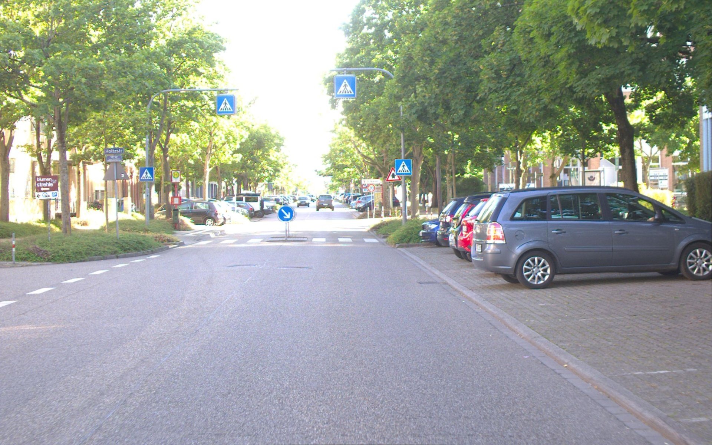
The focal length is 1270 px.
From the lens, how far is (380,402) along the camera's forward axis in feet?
31.8

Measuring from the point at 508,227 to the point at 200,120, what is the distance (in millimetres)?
47856

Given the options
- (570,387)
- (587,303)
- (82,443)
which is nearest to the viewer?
(82,443)

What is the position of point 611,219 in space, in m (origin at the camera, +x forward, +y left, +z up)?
(20.65, -4.19, -0.02)

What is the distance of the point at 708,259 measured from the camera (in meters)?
20.6

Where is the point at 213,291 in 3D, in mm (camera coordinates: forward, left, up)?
(21509, 2383, -1232)

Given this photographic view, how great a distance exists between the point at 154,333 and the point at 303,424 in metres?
6.55

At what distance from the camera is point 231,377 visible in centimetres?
1106

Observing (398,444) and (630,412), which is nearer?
(398,444)

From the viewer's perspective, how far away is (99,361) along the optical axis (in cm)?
1243

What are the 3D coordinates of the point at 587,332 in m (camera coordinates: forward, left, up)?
(14.25, -2.62, -1.28)

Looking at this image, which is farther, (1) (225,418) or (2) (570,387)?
(2) (570,387)

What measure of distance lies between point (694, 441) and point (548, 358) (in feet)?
15.1

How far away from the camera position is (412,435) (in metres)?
8.45

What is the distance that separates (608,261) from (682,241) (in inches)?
49.1

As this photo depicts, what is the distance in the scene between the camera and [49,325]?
661 inches

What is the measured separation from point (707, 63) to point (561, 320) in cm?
1029

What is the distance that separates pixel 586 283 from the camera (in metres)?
21.5

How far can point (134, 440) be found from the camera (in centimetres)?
819

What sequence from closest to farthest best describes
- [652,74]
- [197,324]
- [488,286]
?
[197,324] < [488,286] < [652,74]

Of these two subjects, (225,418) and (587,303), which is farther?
(587,303)

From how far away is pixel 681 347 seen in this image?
1259cm

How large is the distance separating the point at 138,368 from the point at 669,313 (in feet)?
24.0
